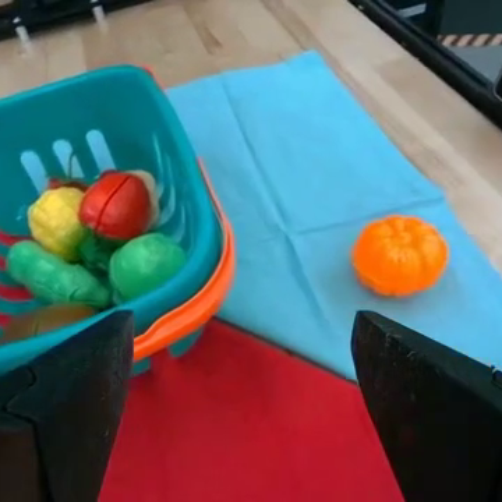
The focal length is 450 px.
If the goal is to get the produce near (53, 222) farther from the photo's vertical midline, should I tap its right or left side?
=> right
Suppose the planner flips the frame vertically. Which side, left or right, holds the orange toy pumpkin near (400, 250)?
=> right
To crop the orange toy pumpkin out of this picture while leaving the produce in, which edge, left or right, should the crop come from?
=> right
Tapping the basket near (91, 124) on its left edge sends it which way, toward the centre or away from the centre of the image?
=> toward the centre
